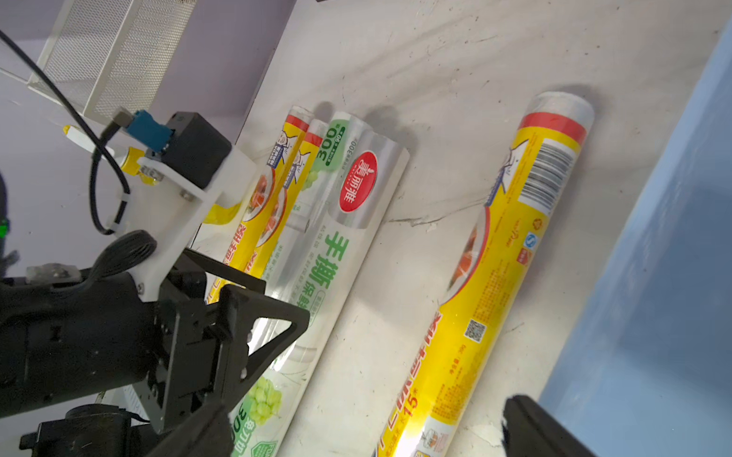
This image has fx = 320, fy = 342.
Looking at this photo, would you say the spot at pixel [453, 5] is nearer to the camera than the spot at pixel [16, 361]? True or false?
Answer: False
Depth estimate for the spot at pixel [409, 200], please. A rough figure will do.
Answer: 290 mm
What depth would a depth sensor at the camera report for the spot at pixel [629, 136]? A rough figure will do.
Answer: 201 mm
